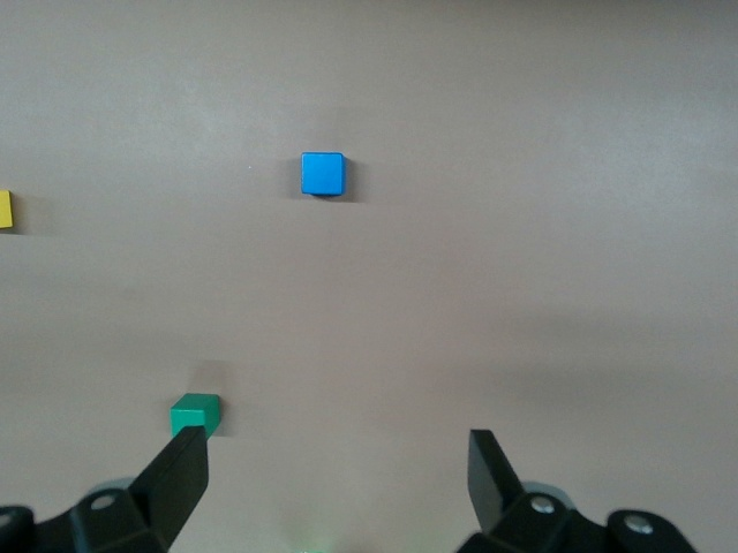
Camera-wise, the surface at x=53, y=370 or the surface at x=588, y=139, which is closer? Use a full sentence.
The surface at x=53, y=370 and the surface at x=588, y=139 differ in depth, and the closer of them is the surface at x=588, y=139.

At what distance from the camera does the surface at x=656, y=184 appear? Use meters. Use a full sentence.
Relative to the camera, the surface at x=656, y=184 sits at a depth of 0.572 m.

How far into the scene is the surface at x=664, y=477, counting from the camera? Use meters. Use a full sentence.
The picture puts the surface at x=664, y=477 at a depth of 0.646 m.

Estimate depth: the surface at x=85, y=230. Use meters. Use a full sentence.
Relative to the camera, the surface at x=85, y=230 sits at a depth of 0.614 m.

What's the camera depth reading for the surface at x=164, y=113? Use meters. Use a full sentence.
In camera coordinates, the surface at x=164, y=113 has a depth of 0.579 m.

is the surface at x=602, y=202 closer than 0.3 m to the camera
no

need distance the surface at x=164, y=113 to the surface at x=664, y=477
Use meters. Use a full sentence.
The distance from the surface at x=164, y=113 to the surface at x=664, y=477 is 0.867 m.

